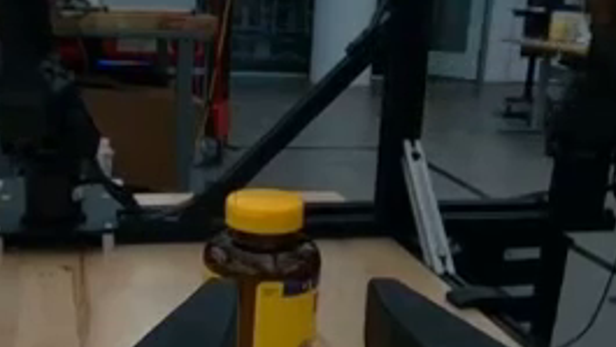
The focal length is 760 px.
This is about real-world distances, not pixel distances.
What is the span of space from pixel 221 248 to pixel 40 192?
0.356 m

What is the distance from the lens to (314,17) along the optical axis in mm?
5139

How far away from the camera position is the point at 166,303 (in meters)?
0.626

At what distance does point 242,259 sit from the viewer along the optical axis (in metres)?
0.441

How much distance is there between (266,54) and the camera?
507.4 cm

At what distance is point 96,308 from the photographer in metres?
0.606

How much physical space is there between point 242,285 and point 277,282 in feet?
0.069

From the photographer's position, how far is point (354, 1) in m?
5.137

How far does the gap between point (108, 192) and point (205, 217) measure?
0.109 m

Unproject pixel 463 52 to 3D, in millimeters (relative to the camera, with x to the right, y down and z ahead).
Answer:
(1017, -798, 5097)

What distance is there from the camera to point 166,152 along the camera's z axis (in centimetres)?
297.8

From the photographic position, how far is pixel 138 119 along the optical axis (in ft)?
9.647

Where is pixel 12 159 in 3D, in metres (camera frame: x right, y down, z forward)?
(-0.294, -0.014, 0.727)

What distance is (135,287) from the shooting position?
2.148 feet

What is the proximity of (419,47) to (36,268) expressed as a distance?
44.2cm

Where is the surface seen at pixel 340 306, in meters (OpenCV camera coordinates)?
(0.027, 0.114, 0.649)
